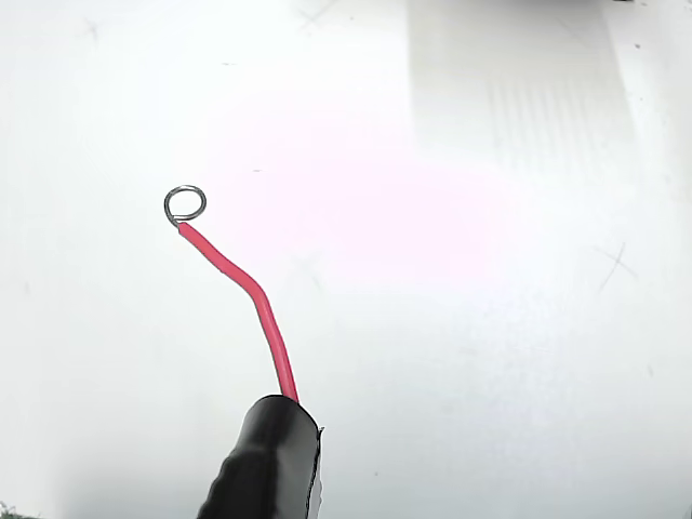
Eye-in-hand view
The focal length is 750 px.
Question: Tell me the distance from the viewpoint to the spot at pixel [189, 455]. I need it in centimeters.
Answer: around 23.5cm

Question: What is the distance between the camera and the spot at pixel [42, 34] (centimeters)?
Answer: around 32.8cm

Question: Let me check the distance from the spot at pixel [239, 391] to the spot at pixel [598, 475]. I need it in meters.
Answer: around 0.123m

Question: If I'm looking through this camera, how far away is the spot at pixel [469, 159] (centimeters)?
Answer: around 28.1cm

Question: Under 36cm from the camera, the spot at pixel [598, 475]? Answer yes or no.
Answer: yes

